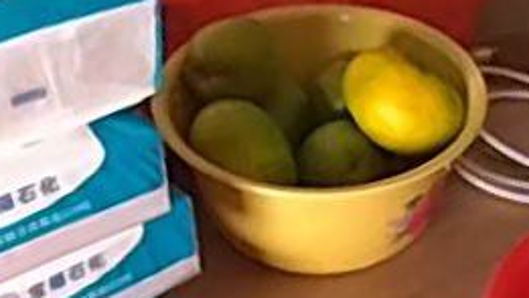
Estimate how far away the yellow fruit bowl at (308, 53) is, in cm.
71.2
